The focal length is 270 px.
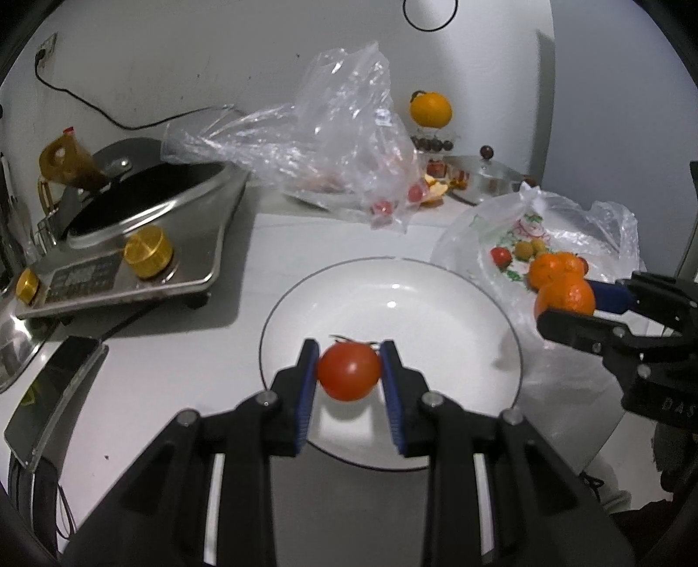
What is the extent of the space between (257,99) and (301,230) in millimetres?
383

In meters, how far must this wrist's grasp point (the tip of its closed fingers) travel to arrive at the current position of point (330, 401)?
0.051

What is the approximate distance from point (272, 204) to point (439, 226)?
28.1cm

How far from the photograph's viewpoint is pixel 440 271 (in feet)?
0.738

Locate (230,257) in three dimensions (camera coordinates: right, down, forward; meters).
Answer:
(-0.144, -0.029, 0.306)

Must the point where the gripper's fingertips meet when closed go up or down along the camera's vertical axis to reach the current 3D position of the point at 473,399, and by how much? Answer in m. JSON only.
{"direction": "down", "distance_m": 0.043}

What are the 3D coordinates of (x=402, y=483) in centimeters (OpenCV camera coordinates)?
(3.2, 11.5, 11.8)

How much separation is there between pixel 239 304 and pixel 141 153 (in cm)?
29.9

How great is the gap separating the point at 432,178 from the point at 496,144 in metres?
0.432

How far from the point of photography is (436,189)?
0.429 m

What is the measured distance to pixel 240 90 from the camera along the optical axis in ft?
1.462

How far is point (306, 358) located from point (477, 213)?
11.94 inches

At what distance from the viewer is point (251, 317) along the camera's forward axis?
0.228 m

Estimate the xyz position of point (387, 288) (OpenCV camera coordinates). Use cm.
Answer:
(3.5, 0.6, 23.4)

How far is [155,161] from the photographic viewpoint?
0.290 metres

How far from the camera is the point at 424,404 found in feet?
0.243

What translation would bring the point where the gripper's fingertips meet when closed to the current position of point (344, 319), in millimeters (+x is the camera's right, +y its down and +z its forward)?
(-2, -4, 83)

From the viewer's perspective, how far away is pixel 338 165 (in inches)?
13.36

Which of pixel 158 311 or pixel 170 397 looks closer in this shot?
pixel 170 397

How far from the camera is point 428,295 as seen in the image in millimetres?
225

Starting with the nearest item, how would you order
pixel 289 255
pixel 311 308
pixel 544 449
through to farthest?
pixel 544 449
pixel 311 308
pixel 289 255

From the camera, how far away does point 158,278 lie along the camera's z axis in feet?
0.541

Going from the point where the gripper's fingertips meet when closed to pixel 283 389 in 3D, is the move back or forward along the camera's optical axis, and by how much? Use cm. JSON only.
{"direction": "back", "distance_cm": 4.6}

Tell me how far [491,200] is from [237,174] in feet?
1.120

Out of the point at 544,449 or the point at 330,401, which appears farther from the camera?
the point at 330,401

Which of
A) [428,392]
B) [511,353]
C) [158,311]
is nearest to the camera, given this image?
[428,392]

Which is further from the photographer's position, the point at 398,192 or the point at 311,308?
the point at 398,192
